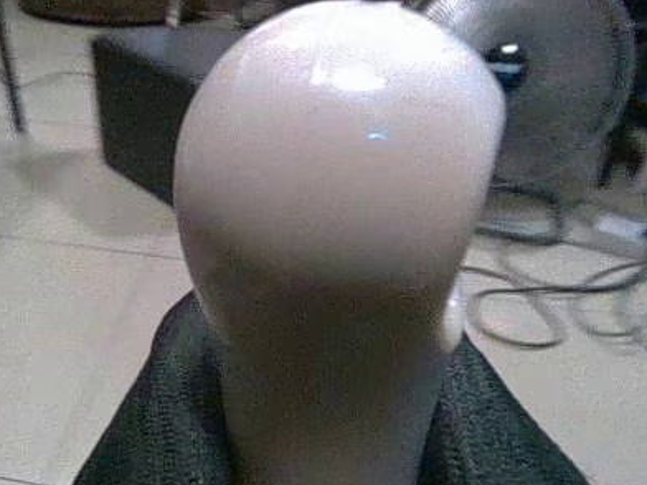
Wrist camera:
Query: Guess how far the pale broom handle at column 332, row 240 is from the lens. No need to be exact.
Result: The range from the camera to the pale broom handle at column 332, row 240 is 6 cm.
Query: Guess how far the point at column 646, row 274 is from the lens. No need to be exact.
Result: The range from the camera to the point at column 646, row 274 is 126 cm.
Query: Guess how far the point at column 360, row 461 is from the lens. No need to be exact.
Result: The range from the camera to the point at column 360, row 461 is 6 cm.
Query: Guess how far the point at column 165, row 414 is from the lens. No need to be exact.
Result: The range from the camera to the point at column 165, row 414 is 6 cm.
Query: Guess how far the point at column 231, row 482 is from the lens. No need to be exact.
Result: The range from the camera to the point at column 231, row 482 is 7 cm.
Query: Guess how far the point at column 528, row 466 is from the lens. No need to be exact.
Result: The range from the camera to the point at column 528, row 466 is 6 cm.
